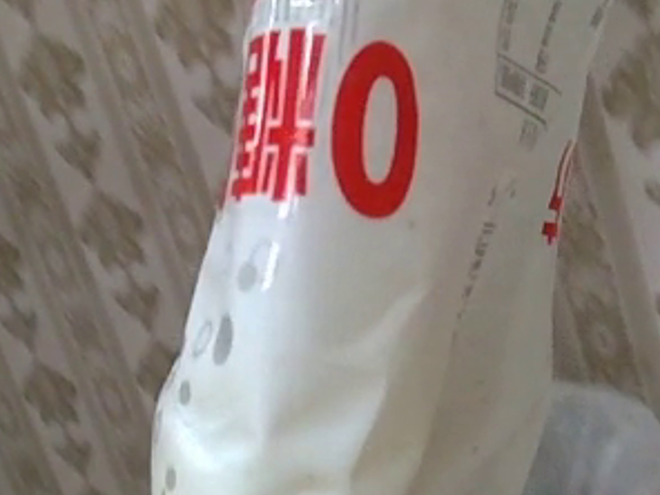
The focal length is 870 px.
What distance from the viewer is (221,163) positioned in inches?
25.46

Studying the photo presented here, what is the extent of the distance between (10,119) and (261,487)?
2.309 ft

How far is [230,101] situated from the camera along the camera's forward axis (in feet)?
2.054

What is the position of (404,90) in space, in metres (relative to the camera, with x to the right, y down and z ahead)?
(0.006, -0.013, 0.073)

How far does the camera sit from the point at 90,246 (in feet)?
2.364

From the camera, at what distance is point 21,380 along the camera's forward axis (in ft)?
2.650

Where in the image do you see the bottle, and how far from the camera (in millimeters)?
[422,141], 74 millimeters

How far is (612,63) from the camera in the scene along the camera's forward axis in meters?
0.525

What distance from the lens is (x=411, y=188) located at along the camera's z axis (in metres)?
0.073

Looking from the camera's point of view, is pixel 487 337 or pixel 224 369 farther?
pixel 487 337

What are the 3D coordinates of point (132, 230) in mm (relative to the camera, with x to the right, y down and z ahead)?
(-161, -14, 697)

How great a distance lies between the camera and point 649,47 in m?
0.515

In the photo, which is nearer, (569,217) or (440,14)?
(440,14)

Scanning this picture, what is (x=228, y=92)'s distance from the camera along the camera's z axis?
624mm

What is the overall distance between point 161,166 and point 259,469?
24.41 inches

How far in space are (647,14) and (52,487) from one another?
0.674 metres

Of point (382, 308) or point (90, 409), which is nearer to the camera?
point (382, 308)
